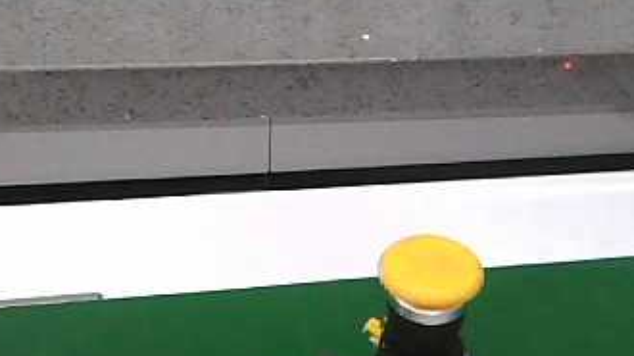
What's the grasp width for the yellow button? Answer in mm. No need to be exact.
36 mm
Find the depth of the yellow button. Answer in mm. No need to be exact.
329 mm
